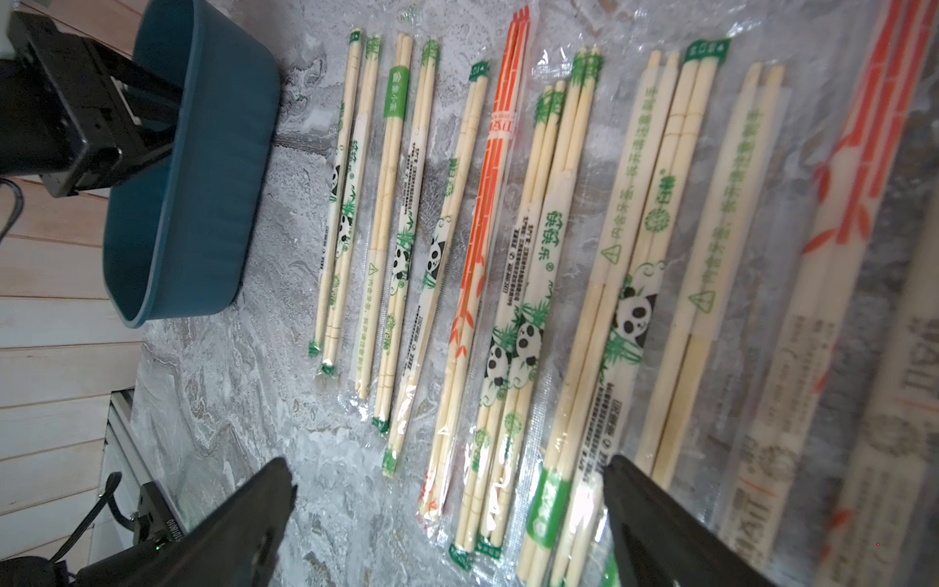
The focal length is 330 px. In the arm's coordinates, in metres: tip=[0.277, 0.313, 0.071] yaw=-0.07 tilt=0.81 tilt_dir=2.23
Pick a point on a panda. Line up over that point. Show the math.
Panda: at (529, 333)
Where the gripper would land: (529, 430)
Offset right in the picture ≈ 0.002 m
Offset up in the picture ≈ 0.039 m
Picture right, in the arm's axes = (cos(yaw), sin(yaw)) = (cos(-0.07), sin(-0.07)) = (0.998, -0.070)
Picture up, in the arm's axes = (-sin(yaw), cos(yaw)) = (0.070, 0.998)
Move = offset right · picture right + offset up · picture up = 0.002 · (0.998, -0.070) + 0.039 · (0.070, 0.998) = (0.005, 0.039) m
Goal = tip + move = (0.277, 0.313) + (0.005, 0.039) = (0.282, 0.352) m
Distance to move = √(0.005² + 0.039²) = 0.039 m
Lined up before the move (within 0.02 m)? 0.039 ≥ 0.02, so no
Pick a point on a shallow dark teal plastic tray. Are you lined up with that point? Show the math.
Shallow dark teal plastic tray: at (181, 214)
Where the gripper would land: (529, 430)
Offset right in the picture ≈ -0.231 m
Offset up in the picture ≈ 0.113 m
Picture right, in the arm's axes = (cos(yaw), sin(yaw)) = (cos(-0.07), sin(-0.07)) = (0.998, -0.070)
Picture up, in the arm's axes = (-sin(yaw), cos(yaw)) = (0.070, 0.998)
Move = offset right · picture right + offset up · picture up = -0.231 · (0.998, -0.070) + 0.113 · (0.070, 0.998) = (-0.223, 0.129) m
Goal = tip + move = (0.277, 0.313) + (-0.223, 0.129) = (0.054, 0.442) m
Distance to move = √((-0.223)² + 0.129²) = 0.258 m
Lined up (within 0.02 m)? 0.258 ≥ 0.02, so no
